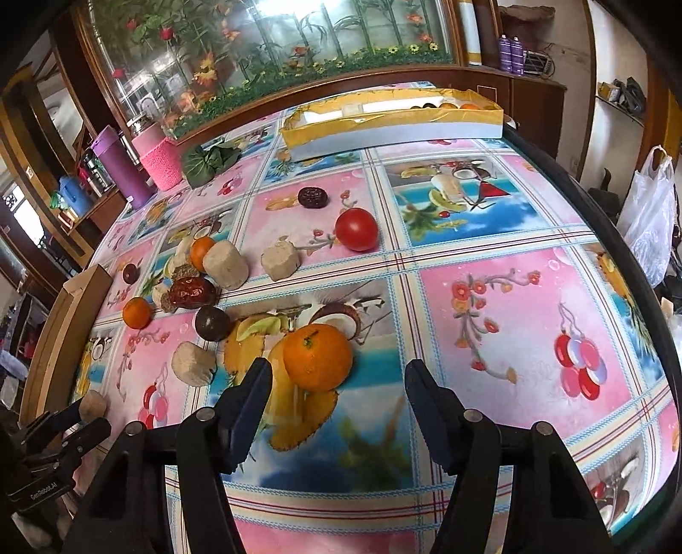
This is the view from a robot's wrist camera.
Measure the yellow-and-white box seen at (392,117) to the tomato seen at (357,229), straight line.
7 inches
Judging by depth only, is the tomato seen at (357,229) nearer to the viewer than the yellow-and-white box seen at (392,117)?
yes
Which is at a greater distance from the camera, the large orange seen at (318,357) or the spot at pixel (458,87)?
the spot at pixel (458,87)
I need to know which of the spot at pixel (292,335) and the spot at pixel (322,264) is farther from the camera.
the spot at pixel (322,264)
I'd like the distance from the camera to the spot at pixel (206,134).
41 inches
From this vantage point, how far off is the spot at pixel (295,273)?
8 inches
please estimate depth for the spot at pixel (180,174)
17 inches
